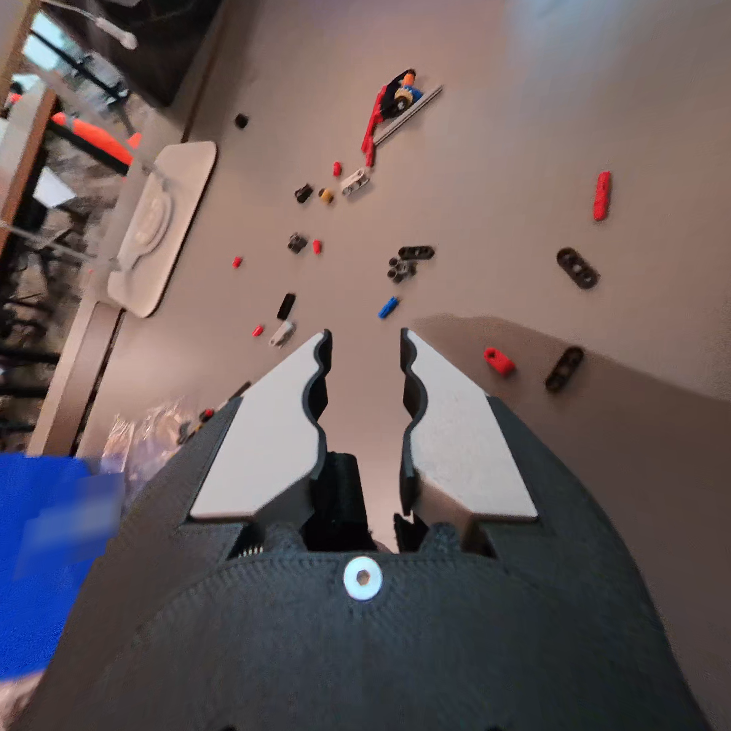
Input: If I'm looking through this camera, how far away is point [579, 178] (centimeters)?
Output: 16.0
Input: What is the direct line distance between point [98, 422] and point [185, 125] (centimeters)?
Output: 41.4
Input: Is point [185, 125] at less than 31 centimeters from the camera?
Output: no
